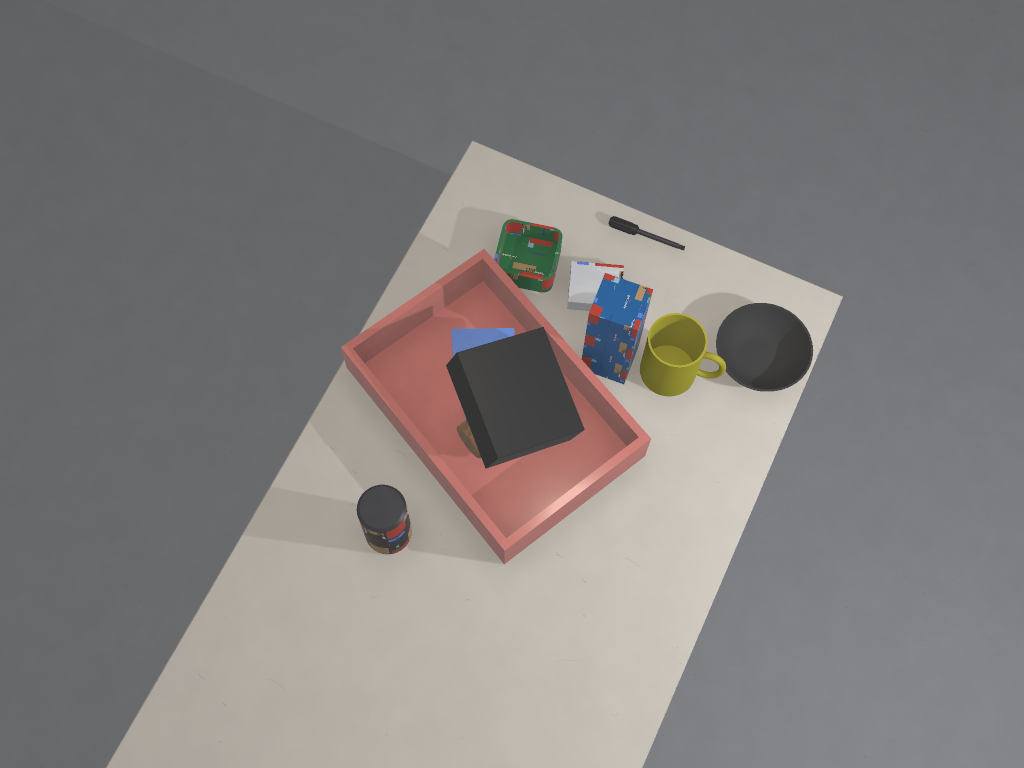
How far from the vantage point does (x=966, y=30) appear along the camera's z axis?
295.8 centimetres

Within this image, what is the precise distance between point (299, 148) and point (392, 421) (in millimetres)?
1197

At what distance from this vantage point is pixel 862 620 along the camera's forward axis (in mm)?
2424

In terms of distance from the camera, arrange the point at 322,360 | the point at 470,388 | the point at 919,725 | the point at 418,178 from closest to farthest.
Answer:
the point at 470,388, the point at 919,725, the point at 322,360, the point at 418,178

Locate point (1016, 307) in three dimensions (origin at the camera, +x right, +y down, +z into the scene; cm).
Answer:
(108.0, -16.4, 268.3)

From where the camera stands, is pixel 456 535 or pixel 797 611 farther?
pixel 797 611

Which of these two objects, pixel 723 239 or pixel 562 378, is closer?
pixel 562 378

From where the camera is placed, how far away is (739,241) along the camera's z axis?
2.74 m

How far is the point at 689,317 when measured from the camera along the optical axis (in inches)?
70.14

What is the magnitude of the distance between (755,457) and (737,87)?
4.397 ft

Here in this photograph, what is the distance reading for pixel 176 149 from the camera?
9.213 feet

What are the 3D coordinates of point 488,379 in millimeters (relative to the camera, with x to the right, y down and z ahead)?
(-32, -6, 1709)

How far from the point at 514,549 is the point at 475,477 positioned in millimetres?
134

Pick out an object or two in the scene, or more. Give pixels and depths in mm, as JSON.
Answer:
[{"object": "screwdriver", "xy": [636, 230], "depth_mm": 1942}]

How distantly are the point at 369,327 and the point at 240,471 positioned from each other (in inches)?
32.79

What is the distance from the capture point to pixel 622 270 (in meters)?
1.90

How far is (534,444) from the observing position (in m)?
1.70

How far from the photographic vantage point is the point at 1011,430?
2576 mm
